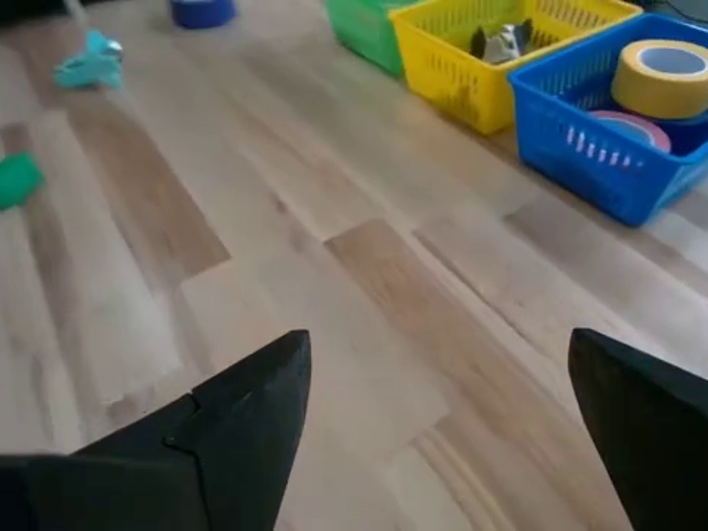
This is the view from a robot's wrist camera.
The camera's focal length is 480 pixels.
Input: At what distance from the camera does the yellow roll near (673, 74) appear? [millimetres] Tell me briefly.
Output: Its depth is about 263 mm.
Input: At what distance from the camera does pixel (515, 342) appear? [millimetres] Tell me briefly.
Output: Its depth is about 212 mm.
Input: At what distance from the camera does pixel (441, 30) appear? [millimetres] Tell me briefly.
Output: Its depth is about 364 mm.
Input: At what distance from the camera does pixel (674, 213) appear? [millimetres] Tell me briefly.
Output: Its depth is about 259 mm.
